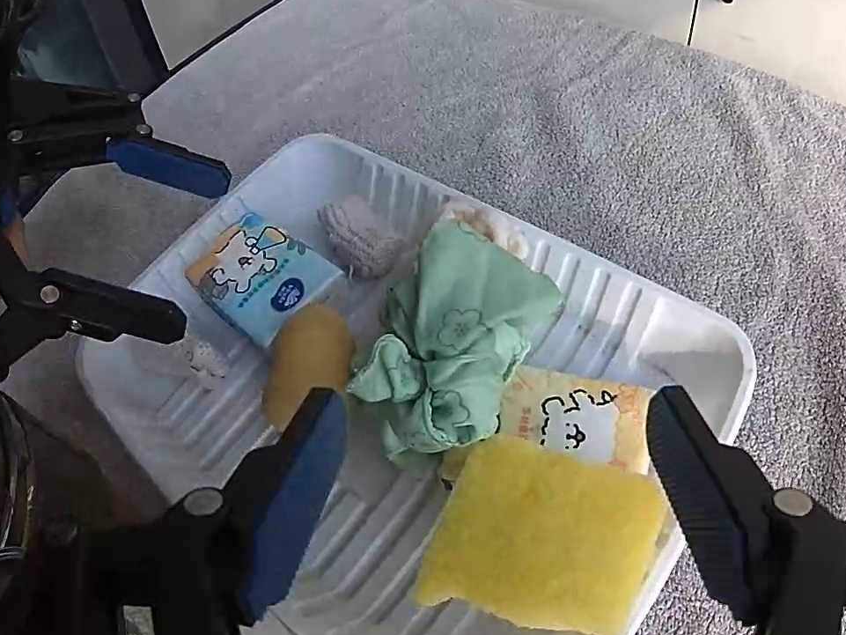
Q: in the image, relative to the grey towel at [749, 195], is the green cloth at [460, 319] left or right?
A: left
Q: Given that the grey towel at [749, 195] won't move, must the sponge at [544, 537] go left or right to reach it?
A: right
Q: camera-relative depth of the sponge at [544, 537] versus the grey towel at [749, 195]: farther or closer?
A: closer
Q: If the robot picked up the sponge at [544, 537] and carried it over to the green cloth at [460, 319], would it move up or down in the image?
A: up
